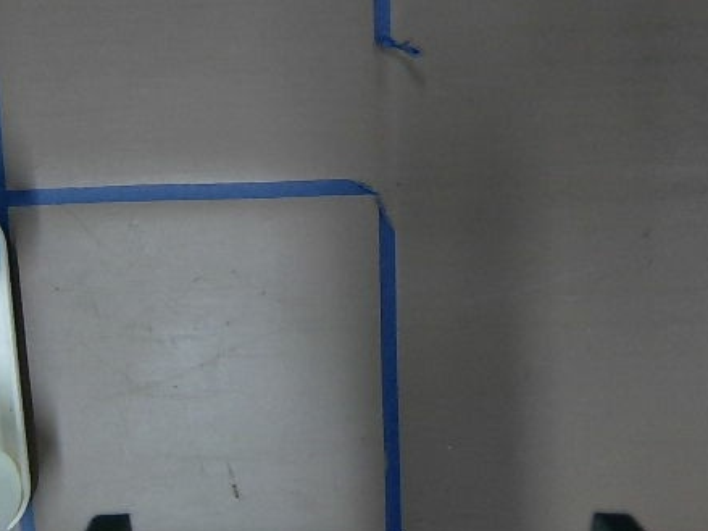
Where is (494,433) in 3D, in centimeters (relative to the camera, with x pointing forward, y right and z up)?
(48.3, 8.9, -10.7)

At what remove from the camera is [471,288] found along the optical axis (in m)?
0.469

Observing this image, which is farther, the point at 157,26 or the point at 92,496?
the point at 92,496

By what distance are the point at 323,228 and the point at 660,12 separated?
0.236 metres

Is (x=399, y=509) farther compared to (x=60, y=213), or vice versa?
(x=399, y=509)

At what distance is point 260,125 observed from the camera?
0.451m

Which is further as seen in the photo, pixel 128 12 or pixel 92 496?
pixel 92 496

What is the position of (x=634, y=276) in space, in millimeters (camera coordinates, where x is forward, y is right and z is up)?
(472, 173, -7)

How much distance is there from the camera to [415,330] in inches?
18.56

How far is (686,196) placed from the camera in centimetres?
46.6

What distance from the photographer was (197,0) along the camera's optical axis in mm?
439

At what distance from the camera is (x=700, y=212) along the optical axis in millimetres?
468

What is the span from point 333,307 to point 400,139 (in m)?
0.111

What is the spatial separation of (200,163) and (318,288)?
10.5 centimetres

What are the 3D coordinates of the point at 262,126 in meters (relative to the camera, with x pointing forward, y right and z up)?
(0.451, -0.056, 0.084)

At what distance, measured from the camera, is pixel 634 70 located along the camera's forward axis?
1.493ft

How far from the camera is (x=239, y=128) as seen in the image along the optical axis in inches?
17.73

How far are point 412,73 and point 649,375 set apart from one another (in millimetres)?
239

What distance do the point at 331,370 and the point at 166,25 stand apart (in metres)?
0.234

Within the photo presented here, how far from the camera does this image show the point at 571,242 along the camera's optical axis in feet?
1.534

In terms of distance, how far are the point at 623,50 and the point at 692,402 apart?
0.223m
